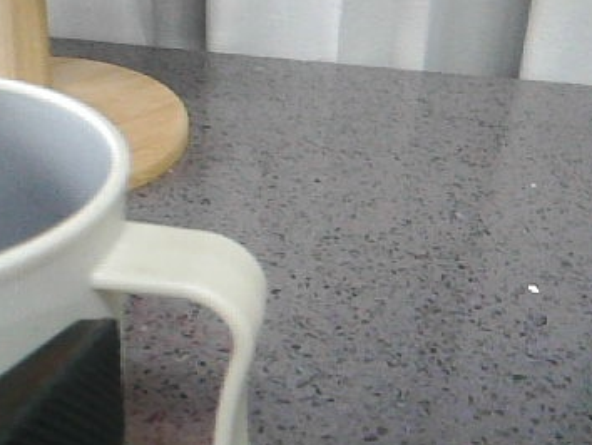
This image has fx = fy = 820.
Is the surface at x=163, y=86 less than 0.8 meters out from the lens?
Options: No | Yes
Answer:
Yes
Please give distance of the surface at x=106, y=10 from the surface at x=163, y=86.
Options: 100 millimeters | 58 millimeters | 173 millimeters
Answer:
100 millimeters
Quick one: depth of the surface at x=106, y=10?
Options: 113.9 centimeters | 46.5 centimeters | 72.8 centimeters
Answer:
46.5 centimeters
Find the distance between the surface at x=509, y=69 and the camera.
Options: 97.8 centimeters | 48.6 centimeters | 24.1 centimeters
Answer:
48.6 centimeters
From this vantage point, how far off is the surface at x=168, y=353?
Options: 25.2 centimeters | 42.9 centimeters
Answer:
25.2 centimeters
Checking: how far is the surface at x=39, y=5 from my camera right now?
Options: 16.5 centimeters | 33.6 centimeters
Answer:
33.6 centimeters
